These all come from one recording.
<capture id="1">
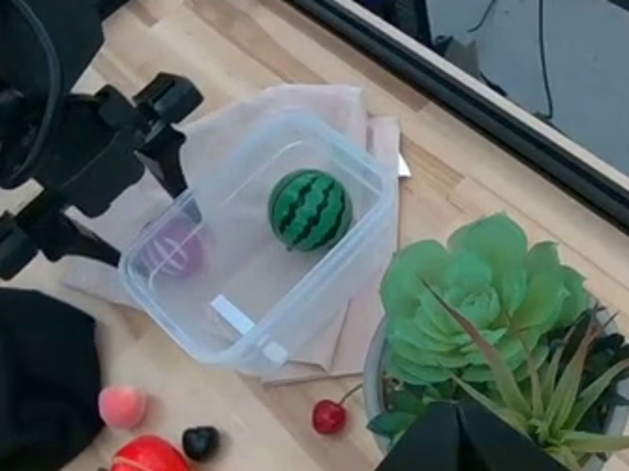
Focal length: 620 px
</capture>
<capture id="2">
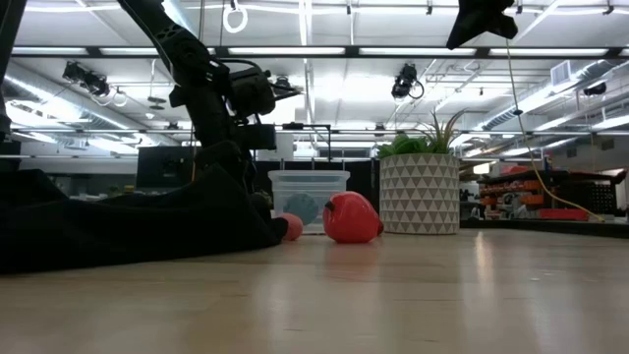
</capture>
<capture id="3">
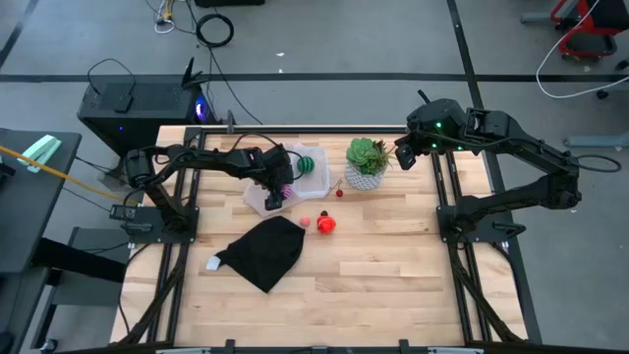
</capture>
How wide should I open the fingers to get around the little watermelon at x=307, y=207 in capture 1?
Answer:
60 millimeters.
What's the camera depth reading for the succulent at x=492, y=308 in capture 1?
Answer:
278 millimeters.
